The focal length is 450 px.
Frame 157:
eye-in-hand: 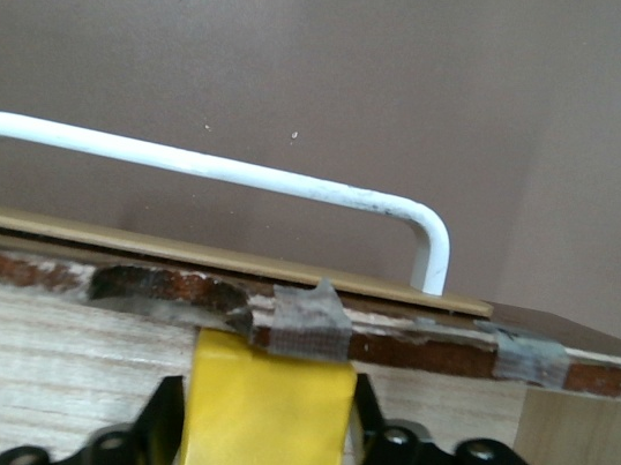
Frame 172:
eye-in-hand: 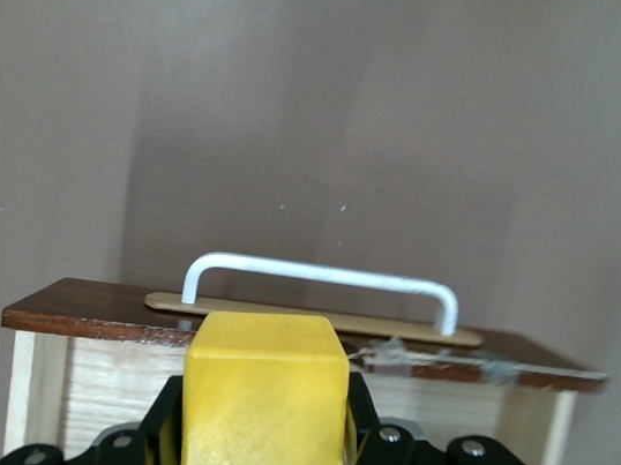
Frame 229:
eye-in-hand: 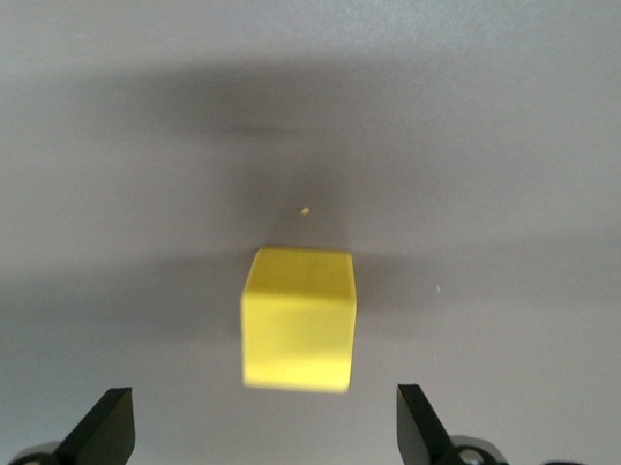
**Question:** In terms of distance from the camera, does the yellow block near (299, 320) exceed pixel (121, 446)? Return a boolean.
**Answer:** true

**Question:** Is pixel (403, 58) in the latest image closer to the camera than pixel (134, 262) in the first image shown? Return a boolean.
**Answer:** false

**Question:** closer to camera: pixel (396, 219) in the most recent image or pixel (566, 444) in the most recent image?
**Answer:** pixel (396, 219) in the most recent image

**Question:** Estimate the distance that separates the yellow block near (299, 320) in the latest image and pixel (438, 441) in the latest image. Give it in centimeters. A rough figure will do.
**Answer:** 8 cm

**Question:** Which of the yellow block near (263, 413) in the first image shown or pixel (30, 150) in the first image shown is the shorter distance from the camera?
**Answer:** the yellow block near (263, 413) in the first image shown

